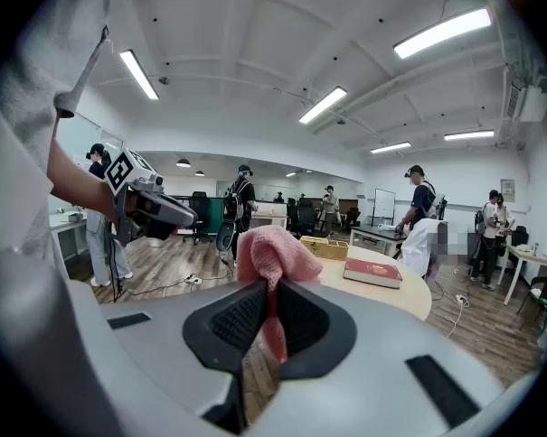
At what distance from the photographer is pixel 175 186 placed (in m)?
4.451

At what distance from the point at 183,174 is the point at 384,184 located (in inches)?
301.37

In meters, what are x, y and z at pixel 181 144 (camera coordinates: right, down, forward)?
(-2.365, -1.873, 2.825)

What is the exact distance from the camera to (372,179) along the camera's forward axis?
472.4 cm

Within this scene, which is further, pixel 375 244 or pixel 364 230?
pixel 375 244

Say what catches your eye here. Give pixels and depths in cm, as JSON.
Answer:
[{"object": "cloth", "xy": [275, 252], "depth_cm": 10.8}]

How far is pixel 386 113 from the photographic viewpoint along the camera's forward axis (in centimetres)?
223.6

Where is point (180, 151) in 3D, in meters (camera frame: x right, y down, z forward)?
(-2.374, -1.680, 2.855)

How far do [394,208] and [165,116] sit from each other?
7.771m

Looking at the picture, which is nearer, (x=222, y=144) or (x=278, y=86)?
(x=278, y=86)

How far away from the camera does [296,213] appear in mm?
3334

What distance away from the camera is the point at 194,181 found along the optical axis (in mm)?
4680

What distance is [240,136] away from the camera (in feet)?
10.792

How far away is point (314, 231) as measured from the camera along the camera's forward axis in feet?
9.791

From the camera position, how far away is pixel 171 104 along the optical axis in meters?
2.438

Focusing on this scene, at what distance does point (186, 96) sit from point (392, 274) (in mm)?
4837

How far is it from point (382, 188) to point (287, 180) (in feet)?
12.655

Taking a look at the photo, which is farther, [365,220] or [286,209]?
[365,220]
